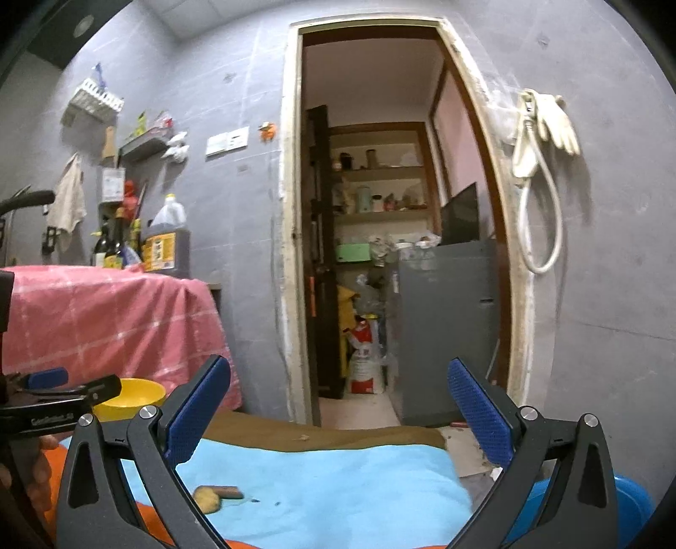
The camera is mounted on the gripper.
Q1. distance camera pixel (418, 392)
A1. 104.0 centimeters

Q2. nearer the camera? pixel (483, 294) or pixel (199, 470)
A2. Pixel (199, 470)

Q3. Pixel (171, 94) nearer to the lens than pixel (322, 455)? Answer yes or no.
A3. No

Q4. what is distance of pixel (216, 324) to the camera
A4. 63.6 centimeters

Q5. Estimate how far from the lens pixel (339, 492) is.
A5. 18.6 centimeters

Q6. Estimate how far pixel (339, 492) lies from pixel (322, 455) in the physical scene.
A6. 6.5 centimeters

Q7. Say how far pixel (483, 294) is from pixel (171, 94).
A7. 175.7 centimeters

